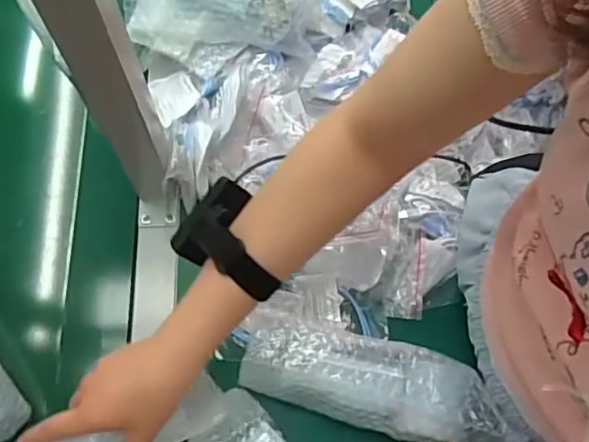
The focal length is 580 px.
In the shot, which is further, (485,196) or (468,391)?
(485,196)

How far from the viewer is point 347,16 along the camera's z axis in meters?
0.647

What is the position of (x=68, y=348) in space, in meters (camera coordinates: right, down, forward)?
(-0.451, 0.253, 1.123)

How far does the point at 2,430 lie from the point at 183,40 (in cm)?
41.6

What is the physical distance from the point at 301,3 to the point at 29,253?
78.9 cm

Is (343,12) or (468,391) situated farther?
(343,12)

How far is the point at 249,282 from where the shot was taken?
0.411 m

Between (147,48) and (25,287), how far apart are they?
2.137 ft

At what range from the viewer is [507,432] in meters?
0.453

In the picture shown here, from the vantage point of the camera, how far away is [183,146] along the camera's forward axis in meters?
0.543

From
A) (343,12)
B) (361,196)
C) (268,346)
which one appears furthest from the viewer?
(343,12)

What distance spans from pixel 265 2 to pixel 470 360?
0.382 meters

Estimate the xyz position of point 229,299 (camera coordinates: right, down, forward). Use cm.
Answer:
(-4.8, 5.6, 41.5)

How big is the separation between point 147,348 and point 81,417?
70 millimetres

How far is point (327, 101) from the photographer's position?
0.578 m

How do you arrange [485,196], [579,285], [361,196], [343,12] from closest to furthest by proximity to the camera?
[579,285] < [361,196] < [485,196] < [343,12]

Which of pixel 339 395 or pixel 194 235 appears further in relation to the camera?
pixel 339 395

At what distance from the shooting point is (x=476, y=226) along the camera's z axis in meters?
0.517

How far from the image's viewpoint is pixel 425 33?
0.318 meters

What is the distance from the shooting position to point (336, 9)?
0.643 m

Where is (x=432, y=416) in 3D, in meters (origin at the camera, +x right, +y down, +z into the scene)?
(0.105, 0.151, 0.465)

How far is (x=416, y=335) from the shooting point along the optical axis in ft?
1.747

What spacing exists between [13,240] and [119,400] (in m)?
0.782
